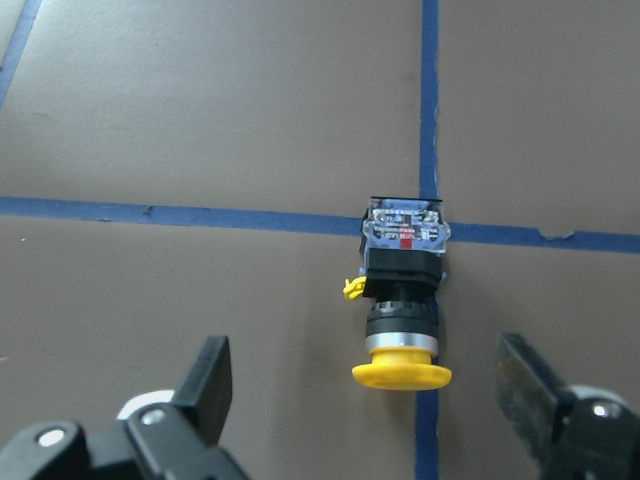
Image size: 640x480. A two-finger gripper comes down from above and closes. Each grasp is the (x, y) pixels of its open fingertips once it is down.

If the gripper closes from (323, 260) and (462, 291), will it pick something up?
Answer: Yes

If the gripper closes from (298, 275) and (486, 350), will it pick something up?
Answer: Yes

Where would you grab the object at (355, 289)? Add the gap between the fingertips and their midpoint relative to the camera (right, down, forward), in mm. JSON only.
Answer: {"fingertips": [[320, 291], [458, 301]], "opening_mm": 62, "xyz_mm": [27, 26, 208]}

